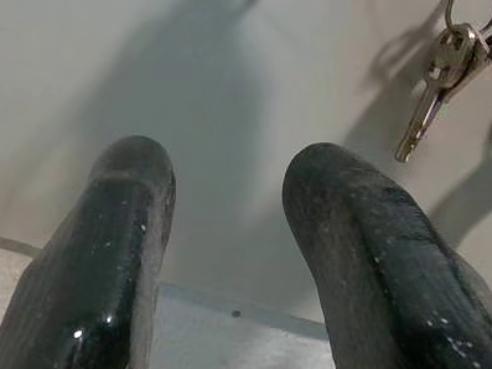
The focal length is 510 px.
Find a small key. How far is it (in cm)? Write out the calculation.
Location: (451, 57)
Opposite edges: (399, 160), (466, 25)
Size in the image = √((466 − 399)² + (160 − 25)²) = 151 px
Real size ≈ 5.9 cm
Depth = focal length × real size / size in the image = 510 × 5.9 / 151 = 19.9 cm
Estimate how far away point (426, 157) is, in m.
0.21
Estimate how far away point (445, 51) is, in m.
0.19
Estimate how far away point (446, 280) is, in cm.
6.0
